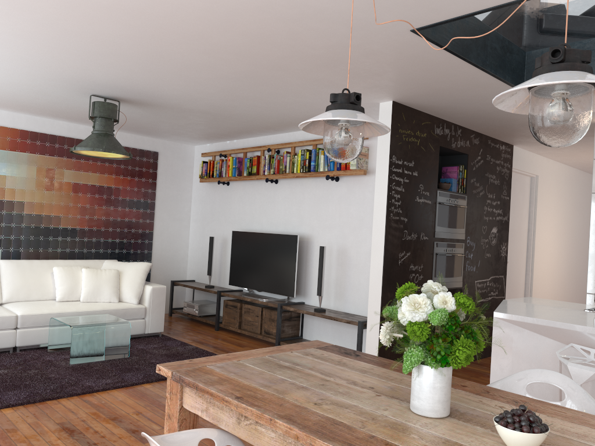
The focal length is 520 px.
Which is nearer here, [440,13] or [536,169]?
[440,13]

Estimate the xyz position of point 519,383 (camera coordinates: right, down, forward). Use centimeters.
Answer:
(109, 79, 254)

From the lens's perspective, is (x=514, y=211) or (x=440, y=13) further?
(x=514, y=211)

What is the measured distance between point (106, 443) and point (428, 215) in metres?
3.36

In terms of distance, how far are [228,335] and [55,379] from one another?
7.84 ft

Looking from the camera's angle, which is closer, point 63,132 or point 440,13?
point 440,13

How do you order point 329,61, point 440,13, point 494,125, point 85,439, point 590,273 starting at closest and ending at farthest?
point 440,13, point 85,439, point 329,61, point 590,273, point 494,125

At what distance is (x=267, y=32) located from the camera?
123 inches

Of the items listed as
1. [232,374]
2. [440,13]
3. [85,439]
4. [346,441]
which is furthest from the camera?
[85,439]

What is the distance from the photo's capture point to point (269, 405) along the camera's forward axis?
1.71 meters

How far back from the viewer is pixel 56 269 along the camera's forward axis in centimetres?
557

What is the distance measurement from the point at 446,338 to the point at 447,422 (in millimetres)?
268

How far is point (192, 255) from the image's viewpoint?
765 cm

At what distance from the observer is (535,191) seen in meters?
6.80

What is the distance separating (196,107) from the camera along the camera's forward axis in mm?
5204

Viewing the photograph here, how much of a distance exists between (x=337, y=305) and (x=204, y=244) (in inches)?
104

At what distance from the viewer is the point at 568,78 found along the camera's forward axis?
1.35 metres

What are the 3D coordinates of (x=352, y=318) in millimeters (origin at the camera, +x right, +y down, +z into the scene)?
(543, 945, 5096)

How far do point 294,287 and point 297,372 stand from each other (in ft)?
11.9

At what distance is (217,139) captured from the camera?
704 cm

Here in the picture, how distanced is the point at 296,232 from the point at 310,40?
313 cm

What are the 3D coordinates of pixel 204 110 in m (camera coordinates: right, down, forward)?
(-0.96, -1.17, 5.31)

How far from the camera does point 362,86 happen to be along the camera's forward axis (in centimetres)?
412
